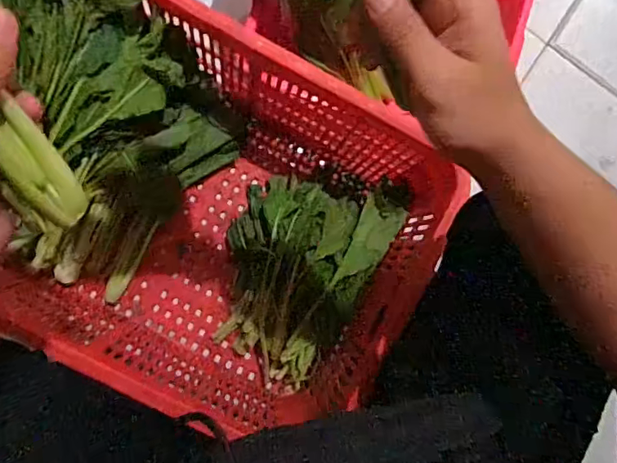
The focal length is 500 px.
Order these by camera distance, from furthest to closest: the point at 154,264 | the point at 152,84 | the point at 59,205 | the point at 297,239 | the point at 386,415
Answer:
the point at 154,264 > the point at 297,239 > the point at 152,84 > the point at 386,415 > the point at 59,205

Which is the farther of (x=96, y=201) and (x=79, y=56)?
(x=96, y=201)

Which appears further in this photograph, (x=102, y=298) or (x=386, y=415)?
(x=102, y=298)

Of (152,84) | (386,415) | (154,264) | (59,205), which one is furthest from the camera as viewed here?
(154,264)

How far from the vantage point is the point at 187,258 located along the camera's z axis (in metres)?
0.797

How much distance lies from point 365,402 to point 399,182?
0.330 m

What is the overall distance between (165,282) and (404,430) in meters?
0.428

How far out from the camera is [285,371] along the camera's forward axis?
76.7cm

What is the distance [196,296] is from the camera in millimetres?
796

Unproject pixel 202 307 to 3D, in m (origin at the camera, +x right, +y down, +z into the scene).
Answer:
(-0.171, 0.123, 0.795)

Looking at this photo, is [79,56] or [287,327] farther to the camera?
[287,327]

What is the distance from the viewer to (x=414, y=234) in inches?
26.83

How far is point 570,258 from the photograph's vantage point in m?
0.332

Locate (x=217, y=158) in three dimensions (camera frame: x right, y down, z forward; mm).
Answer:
(-147, -118, 803)

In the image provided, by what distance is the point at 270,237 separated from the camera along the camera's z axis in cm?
73.4

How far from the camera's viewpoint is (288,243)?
0.719 m

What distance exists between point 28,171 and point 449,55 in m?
0.244

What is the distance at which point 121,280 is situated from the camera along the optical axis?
77.5cm

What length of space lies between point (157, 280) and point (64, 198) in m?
0.517

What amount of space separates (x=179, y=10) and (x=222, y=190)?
299mm

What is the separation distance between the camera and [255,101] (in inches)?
28.84

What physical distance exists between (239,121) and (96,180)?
238 mm

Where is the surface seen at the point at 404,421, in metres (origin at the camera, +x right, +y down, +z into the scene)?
(0.110, 0.217, 0.573)
